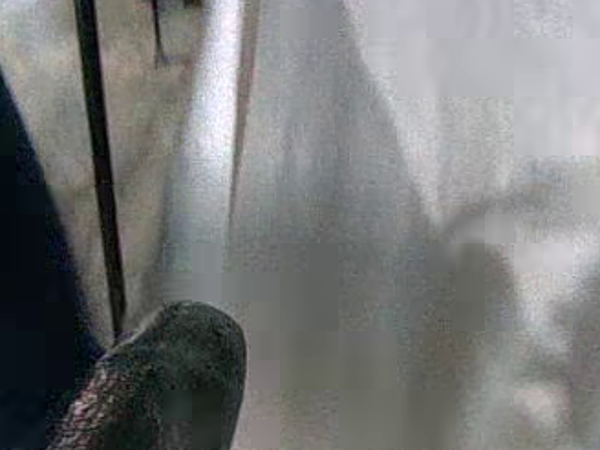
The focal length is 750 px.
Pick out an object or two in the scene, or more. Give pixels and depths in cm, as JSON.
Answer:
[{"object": "white garment", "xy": [434, 194], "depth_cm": 27.5}]

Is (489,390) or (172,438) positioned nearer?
(172,438)

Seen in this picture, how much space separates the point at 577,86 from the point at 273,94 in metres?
0.138

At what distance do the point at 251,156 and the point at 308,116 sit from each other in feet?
0.138

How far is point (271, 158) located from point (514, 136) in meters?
0.125

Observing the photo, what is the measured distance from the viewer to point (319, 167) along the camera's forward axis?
1.035ft

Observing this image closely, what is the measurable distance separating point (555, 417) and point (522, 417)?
1.5cm

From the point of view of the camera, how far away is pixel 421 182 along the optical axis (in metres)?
0.277

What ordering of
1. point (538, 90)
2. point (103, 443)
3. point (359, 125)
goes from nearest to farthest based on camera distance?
point (103, 443) → point (538, 90) → point (359, 125)

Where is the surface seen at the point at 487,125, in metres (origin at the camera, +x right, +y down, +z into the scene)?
(0.062, -0.033, 0.246)

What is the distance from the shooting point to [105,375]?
0.079 meters

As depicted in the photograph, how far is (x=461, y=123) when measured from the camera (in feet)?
0.834

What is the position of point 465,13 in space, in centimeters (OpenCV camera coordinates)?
(5.3, -6.7, 23.8)

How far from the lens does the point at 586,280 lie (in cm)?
23.7

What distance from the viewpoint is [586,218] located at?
229 mm

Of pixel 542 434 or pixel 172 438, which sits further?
pixel 542 434

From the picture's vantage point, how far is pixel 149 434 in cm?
7.2

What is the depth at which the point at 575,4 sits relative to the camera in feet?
0.685
